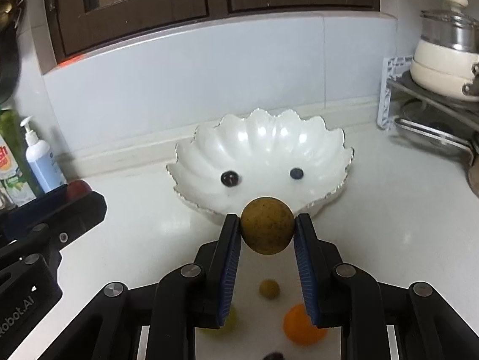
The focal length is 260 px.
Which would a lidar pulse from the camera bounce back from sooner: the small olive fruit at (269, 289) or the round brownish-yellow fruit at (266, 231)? the round brownish-yellow fruit
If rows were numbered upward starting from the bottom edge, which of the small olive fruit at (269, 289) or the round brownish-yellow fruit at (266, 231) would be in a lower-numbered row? the small olive fruit
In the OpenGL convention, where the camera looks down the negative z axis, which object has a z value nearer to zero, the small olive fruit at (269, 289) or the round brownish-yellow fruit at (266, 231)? the round brownish-yellow fruit
